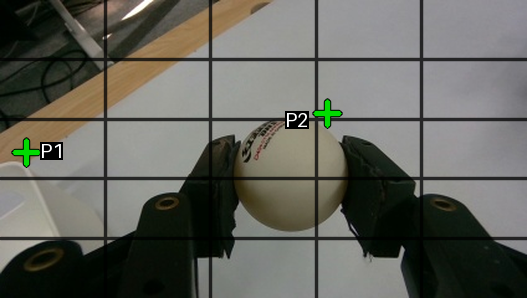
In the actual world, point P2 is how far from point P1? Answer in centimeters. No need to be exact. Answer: 38
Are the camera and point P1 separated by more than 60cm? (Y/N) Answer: N
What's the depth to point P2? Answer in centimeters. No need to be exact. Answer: 32
